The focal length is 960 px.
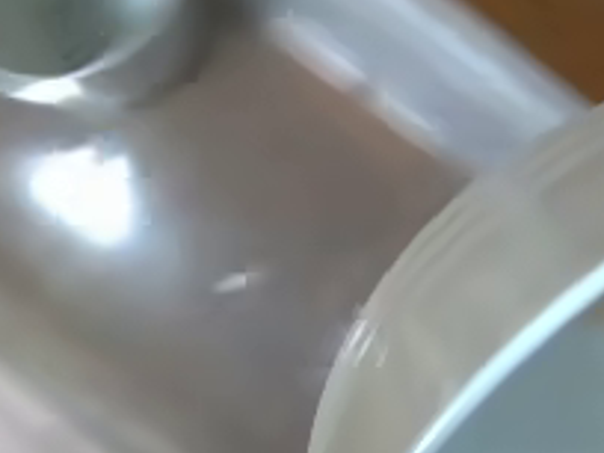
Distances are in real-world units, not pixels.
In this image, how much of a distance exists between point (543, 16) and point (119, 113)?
0.150m

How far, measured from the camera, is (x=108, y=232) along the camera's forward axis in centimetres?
33.8

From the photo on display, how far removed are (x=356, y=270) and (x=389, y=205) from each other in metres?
0.025

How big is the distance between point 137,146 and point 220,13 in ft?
0.178

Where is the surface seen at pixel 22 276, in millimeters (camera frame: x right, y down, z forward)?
(-99, 18, 338)

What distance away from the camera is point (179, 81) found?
13.29 inches

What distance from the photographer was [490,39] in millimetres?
336

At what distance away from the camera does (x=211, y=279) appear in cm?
33.7

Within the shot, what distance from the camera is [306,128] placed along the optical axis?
33.6cm

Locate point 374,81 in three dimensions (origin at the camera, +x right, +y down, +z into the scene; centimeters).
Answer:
(2.5, -5.0, 33.6)

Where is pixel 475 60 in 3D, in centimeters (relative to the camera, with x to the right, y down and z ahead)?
(5.9, -5.7, 33.6)

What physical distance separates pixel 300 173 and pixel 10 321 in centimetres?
11.5

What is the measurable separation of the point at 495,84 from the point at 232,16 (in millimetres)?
94

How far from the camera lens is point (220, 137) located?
0.337m

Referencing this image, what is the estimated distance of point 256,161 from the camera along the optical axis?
13.26 inches

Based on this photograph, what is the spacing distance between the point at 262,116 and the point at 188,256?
2.16 inches

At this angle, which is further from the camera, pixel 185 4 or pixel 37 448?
pixel 37 448

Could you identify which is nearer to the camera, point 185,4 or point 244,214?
point 185,4

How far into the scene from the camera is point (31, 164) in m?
0.338

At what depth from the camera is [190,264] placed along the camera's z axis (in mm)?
337
